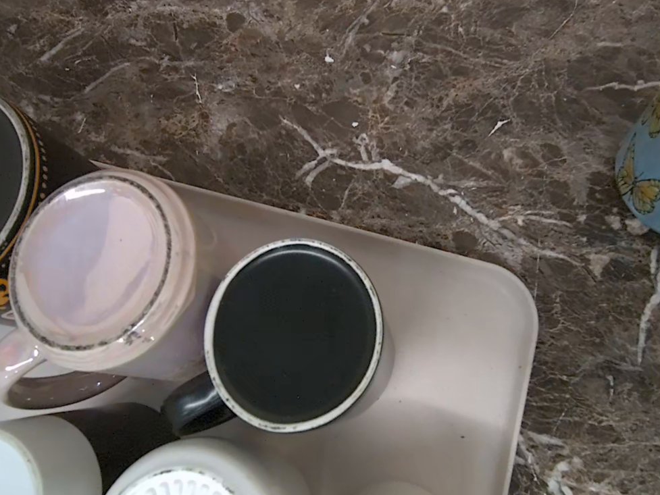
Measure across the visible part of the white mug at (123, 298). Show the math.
Real size: about 8.2 cm
Opposite edges: (10, 277), (204, 313)
Size in pixels = sqrt((204 - 10)^2 + (313 - 277)^2) = 197 px
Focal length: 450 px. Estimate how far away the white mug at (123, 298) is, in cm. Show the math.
Distance from the camera = focal length * real size / size in pixels = 450 * 8.2 / 197 = 18.7 cm
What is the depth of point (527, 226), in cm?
29.9
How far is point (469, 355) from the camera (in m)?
0.279
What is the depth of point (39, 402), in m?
0.229
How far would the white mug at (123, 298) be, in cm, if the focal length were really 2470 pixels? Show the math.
Distance from the camera = focal length * real size / size in pixels = 2470 * 8.2 / 197 = 102.8 cm
